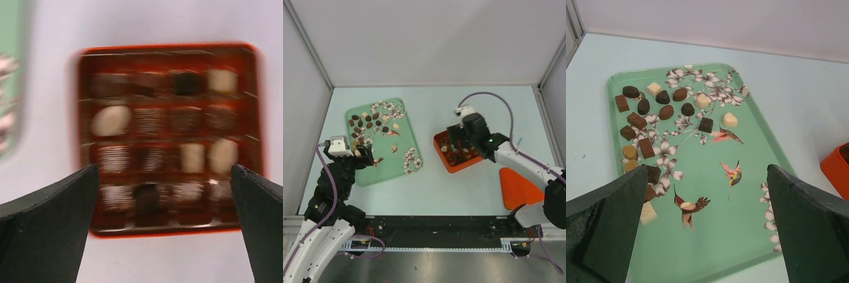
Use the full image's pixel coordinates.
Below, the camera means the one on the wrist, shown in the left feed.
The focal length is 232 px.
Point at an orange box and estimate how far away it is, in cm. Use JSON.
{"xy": [169, 48], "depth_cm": 22.1}
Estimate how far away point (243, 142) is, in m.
0.231
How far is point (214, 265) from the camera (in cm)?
28.1
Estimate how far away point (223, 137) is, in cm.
23.3
